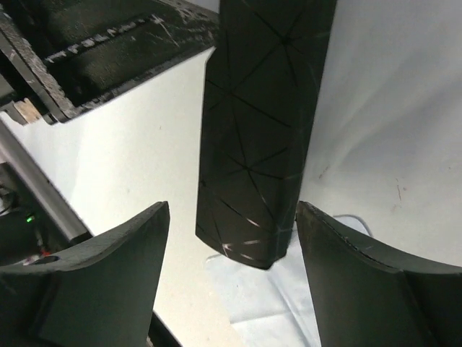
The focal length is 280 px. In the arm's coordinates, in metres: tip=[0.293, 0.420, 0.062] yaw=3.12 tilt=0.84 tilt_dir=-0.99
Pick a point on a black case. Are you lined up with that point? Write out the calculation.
Black case: at (260, 130)
Spot straight below the gripper: (240, 203)
Gap right in the image ≈ 0.012 m
Gap up in the image ≈ 0.040 m
Image right, in the arm's axes = (cos(yaw), sin(yaw)) = (cos(3.12), sin(3.12)) = (-1.000, 0.022)
Image up, in the arm's axes = (-sin(yaw), cos(yaw)) = (-0.022, -1.000)
Move = gap right × image right + gap up × image up = 0.012 × (-1.000, 0.022) + 0.040 × (-0.022, -1.000) = (-0.013, -0.040) m
Target = tip + move = (0.293, 0.420) + (-0.013, -0.040) = (0.280, 0.380) m
Distance to move = √((-0.013)² + (-0.040)²) = 0.042 m
Lined up (within 0.02 m)? 0.042 ≥ 0.02, so no
